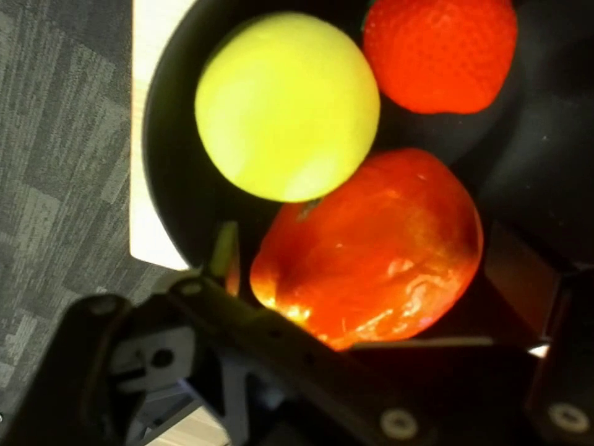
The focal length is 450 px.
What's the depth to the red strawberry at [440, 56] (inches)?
About 5.1 in.
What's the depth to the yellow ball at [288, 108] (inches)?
About 5.0 in.
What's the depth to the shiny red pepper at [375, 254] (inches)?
About 5.6 in.
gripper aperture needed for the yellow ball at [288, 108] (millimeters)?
Something like 56 mm.
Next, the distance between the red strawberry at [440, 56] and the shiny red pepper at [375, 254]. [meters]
Approximately 0.061 m.
